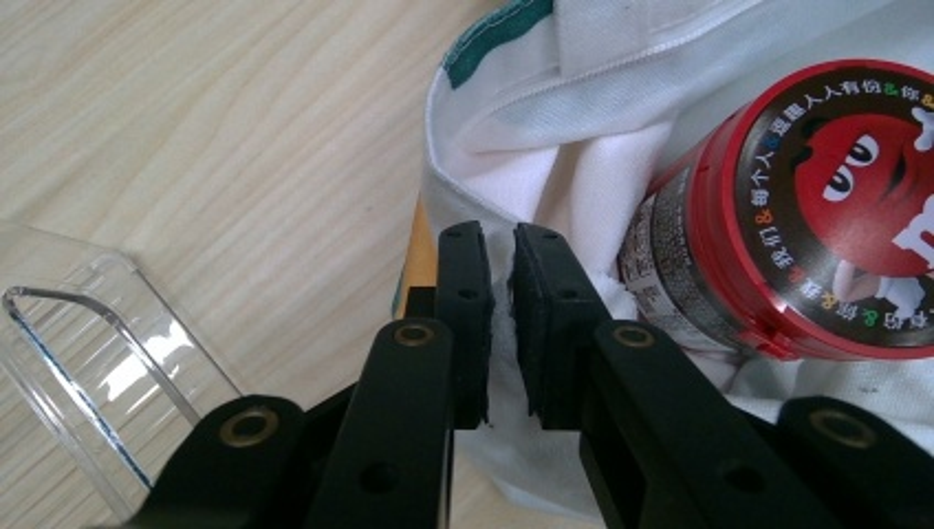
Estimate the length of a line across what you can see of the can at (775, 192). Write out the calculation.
Actual size ≈ 5.7 cm
Edges: (775, 84), (775, 355)
Apparent size = 355 − 84 = 271 px
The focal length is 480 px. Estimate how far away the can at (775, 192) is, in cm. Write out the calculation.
Depth = focal length × actual size ÷ apparent size = 480 × 5.7 ÷ 271 = 10.1 cm
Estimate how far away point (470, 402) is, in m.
0.082
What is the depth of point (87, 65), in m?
0.184
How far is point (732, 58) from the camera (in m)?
0.134
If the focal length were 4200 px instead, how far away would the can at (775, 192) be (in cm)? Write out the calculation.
Depth = focal length × actual size ÷ apparent size = 4200 × 5.7 ÷ 271 = 88.3 cm
